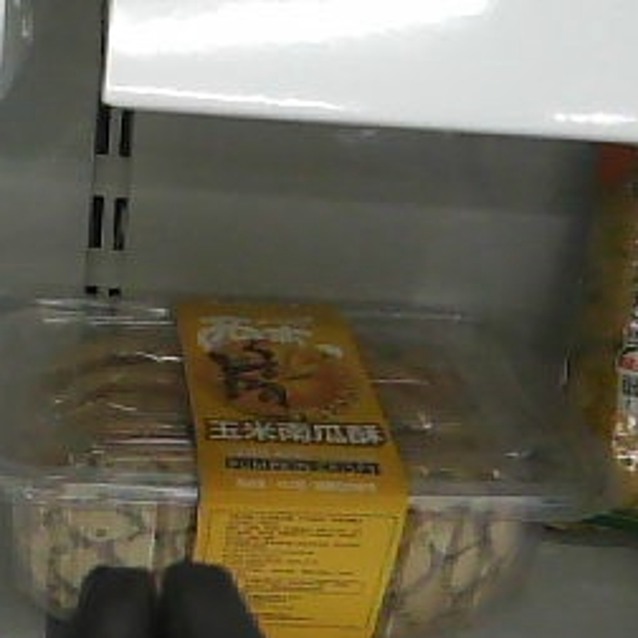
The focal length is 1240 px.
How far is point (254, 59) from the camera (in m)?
0.200
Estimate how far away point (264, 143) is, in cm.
60.1
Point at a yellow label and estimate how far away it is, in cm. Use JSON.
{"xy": [269, 474], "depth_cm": 43.8}
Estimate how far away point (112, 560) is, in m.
0.461
